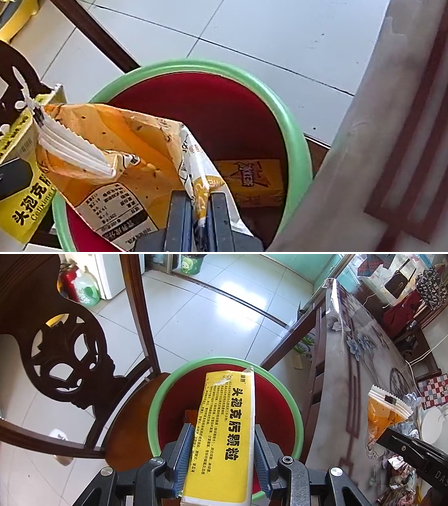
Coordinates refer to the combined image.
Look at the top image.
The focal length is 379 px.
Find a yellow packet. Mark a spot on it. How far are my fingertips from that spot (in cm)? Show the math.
Where the fingertips would meet: at (196, 209), depth ~ 12.9 cm
Yellow packet: at (250, 181), depth ~ 46.9 cm
Ahead = object depth - fingertip depth = 46.9 - 12.9 = 34.0 cm
Right of the fingertips ~ 7.1 cm
Down from the fingertips ~ 5.9 cm
Distance = sqrt(ahead**2 + right**2 + down**2) = sqrt(34.0**2 + 7.1**2 + 5.9**2) = 35.2 cm
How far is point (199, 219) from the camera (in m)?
0.116
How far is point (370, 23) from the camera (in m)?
1.014
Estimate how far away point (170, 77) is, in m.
0.370
